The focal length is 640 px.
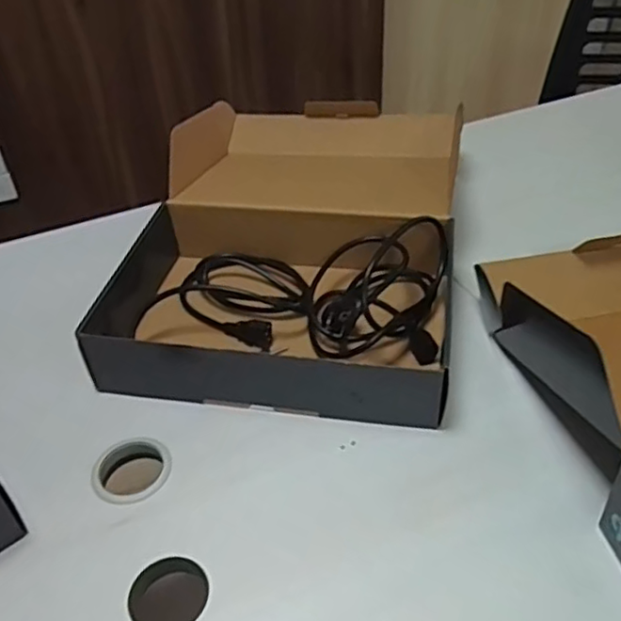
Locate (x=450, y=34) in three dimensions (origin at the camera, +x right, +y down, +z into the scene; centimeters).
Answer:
(41.7, -82.3, 191.8)

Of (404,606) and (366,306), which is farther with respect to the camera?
(366,306)

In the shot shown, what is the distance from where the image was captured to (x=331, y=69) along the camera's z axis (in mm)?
1644

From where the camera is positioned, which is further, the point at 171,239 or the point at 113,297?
the point at 171,239

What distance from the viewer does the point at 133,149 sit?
1.584 meters

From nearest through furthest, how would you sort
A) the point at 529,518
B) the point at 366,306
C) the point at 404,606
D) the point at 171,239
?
the point at 404,606
the point at 529,518
the point at 366,306
the point at 171,239

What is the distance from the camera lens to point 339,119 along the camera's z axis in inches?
37.50

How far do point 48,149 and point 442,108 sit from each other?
1196 millimetres

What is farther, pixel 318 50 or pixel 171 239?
pixel 318 50

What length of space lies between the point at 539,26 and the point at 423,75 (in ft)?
1.431

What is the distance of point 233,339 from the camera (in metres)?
0.687

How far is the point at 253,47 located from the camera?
1.551 m

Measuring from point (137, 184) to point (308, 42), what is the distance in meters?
0.553

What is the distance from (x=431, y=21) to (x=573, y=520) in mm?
1686

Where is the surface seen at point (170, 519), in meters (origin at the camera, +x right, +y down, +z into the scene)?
(-0.114, 0.171, 0.526)

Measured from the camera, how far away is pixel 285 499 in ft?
1.732

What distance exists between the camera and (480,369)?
2.050 ft

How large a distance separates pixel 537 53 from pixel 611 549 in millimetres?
1974

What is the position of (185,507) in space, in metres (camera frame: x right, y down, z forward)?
(-0.103, 0.163, 0.534)

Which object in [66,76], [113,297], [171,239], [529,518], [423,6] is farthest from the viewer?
[423,6]

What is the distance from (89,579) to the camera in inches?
19.29

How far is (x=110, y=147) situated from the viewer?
5.227 feet

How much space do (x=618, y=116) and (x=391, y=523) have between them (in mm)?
855
